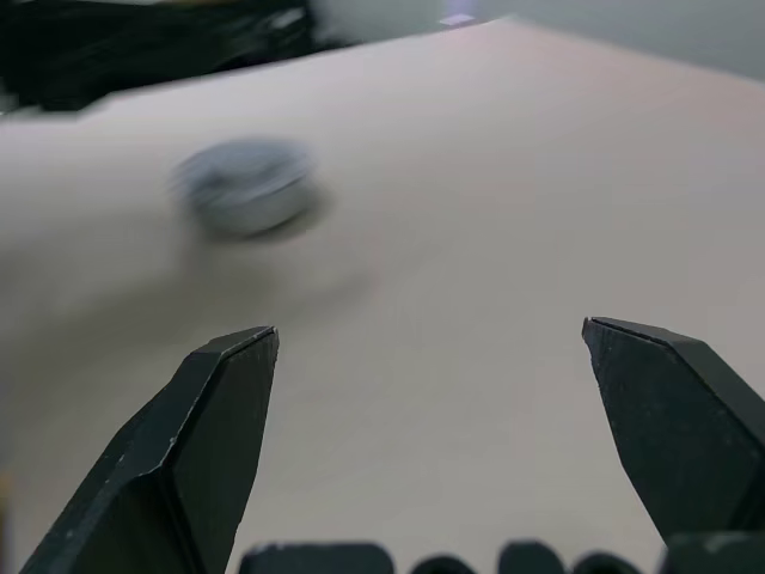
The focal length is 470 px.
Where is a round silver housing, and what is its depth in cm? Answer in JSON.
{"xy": [249, 184], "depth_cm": 31.2}
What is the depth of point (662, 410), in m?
0.076
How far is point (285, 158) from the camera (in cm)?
33.7
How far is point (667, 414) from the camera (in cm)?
7.5
